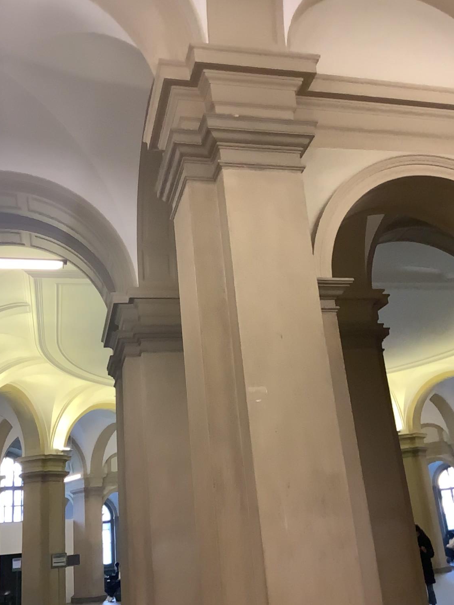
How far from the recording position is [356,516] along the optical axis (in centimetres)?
345

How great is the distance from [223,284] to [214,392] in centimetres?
64

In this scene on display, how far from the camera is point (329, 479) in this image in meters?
3.46

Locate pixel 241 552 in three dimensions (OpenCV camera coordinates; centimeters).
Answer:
(8, 132, 336)

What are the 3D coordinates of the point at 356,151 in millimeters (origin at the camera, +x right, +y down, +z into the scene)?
(920, -1074, 4566)

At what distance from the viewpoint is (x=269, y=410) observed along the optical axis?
3.54 metres

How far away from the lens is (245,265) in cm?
382

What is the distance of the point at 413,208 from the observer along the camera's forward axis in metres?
4.93

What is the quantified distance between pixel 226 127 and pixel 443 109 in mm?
1817

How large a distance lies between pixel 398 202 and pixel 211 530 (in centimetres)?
277

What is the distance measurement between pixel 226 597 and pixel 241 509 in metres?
0.45

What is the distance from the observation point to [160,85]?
4591 mm

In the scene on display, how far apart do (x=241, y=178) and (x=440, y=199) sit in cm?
171

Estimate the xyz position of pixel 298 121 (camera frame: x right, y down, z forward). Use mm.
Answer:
(489, -1227, 4354)

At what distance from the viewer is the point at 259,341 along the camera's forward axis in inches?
145

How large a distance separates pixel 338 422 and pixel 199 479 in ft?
3.07

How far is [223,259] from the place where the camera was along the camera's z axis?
3.83 meters

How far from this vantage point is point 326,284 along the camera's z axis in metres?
4.03
